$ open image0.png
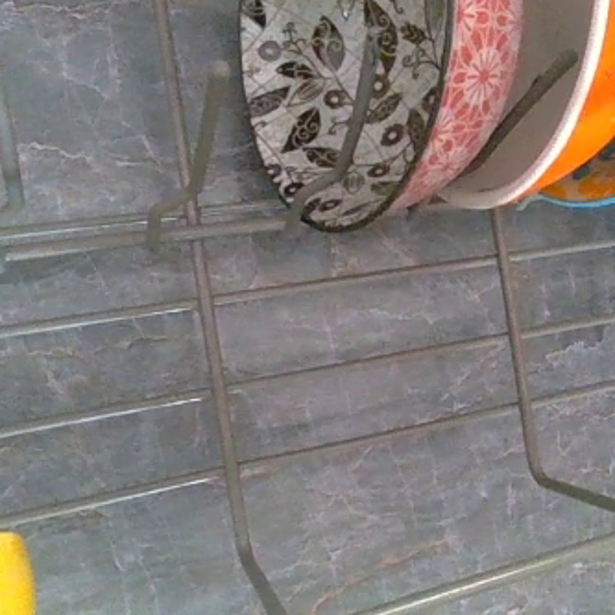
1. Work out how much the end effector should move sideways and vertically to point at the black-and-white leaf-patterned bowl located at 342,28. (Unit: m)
left 0.009 and up 0.047
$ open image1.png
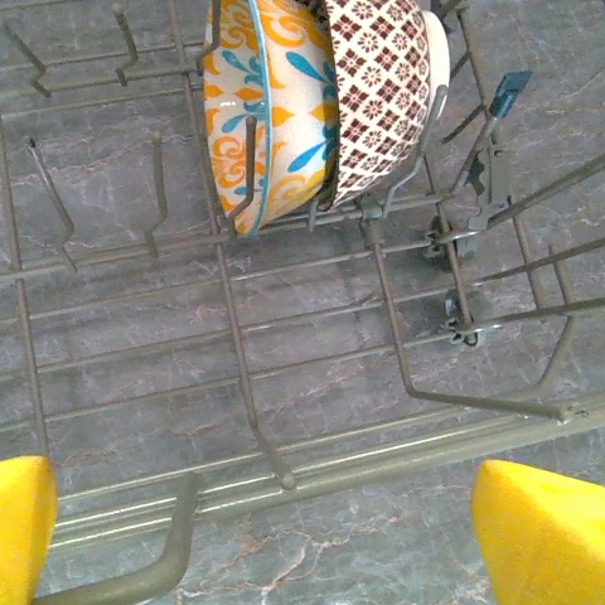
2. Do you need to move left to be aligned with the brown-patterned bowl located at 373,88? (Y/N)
N
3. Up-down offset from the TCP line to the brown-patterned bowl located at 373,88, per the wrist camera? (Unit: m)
up 0.062
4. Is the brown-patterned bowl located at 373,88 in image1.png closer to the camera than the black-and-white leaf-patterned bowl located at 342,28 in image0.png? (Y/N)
Y
